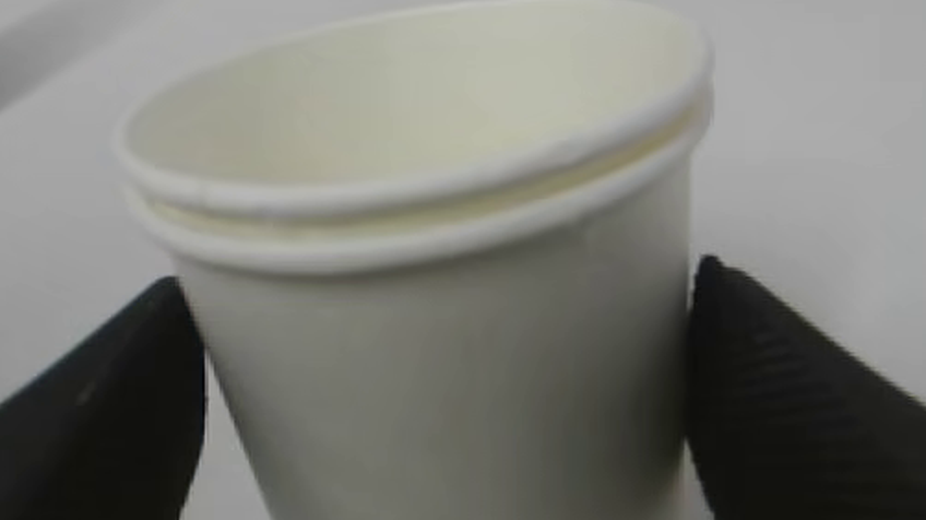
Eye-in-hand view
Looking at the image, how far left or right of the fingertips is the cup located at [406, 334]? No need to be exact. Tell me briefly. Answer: 4 millimetres left, more or less.
